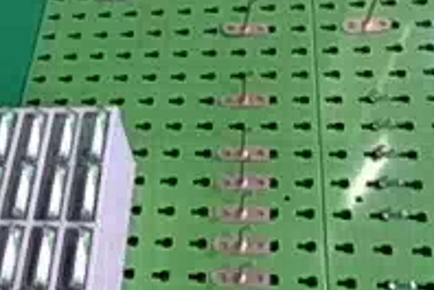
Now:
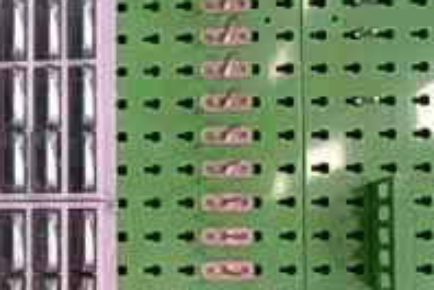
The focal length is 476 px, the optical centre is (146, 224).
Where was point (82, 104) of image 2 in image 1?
[72, 266]
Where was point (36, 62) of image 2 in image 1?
[34, 222]
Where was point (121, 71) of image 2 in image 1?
[132, 240]
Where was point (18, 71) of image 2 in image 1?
[15, 229]
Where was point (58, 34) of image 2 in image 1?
[60, 196]
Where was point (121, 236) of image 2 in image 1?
out of view
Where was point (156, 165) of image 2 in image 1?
out of view
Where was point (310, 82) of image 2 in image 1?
[335, 261]
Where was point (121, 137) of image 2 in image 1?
out of view
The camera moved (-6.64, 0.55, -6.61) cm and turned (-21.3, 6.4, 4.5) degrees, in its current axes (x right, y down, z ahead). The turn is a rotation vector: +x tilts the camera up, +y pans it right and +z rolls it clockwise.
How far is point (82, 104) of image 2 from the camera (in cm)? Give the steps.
Same point in image 1: (72, 266)
Lens distortion: small
Without the rotation = (72, 266) rotated by (21.3, -6.4, -4.5) degrees = (9, 92)
Shift in x = 9 − 82 = -73 px
Pixels from centre = 9 − 146 = -137 px
Depth = (focal length × move right − pixels from centre × move ahead) / shift = (476 × (-6.64) − (-137) × (-6.61)) / (-73) = (-3160.64 − 905.57) / (-73) = -4066.21 / (-73) = 55.7 cm
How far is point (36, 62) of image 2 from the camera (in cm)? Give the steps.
Same point in image 1: (34, 222)
Lens distortion: small
Without the rotation = (34, 222) rotated by (21.3, -6.4, -4.5) degrees = (-42, 45)
Shift in x = -42 − 36 = -78 px
Pixels from centre = -42 − 146 = -188 px
Depth = (focal length × move right − pixels from centre × move ahead) / shift = (476 × (-6.64) − (-188) × (-6.61)) / (-78) = (-3160.64 − 1242.68) / (-78) = -4403.32 / (-78) = 56.5 cm
